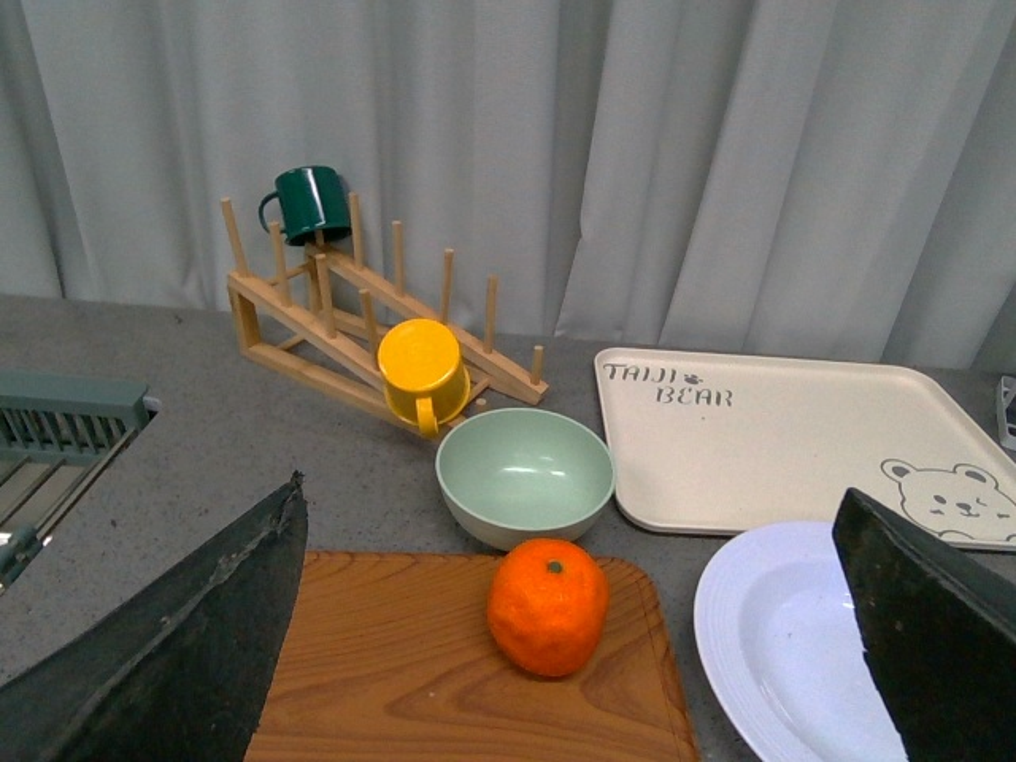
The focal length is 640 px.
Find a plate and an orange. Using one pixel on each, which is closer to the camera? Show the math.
Plate: at (778, 635), depth ≈ 42.2 cm
Orange: at (548, 599), depth ≈ 35.4 cm
Comparison: 35.4 < 42.2
Answer: orange
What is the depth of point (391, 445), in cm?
57.9
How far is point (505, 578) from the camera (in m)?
0.37
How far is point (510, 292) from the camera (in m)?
0.73
